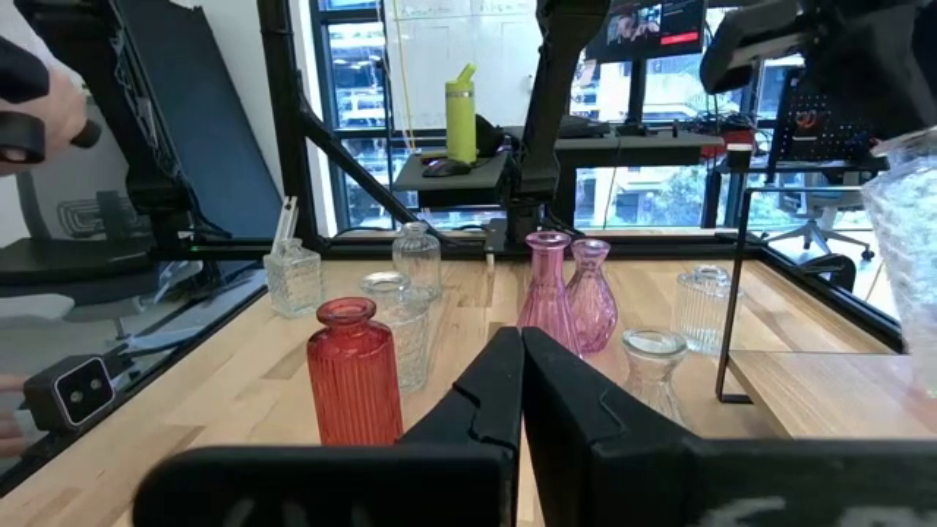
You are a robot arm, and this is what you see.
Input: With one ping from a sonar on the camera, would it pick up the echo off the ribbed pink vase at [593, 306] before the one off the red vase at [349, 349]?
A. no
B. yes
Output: A.
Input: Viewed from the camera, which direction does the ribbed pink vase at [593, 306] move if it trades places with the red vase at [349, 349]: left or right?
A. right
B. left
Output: B.
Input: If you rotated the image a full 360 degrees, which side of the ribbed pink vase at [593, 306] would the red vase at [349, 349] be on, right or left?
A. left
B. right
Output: A.
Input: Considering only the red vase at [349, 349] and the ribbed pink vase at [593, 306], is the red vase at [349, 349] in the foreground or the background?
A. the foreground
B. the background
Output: A.
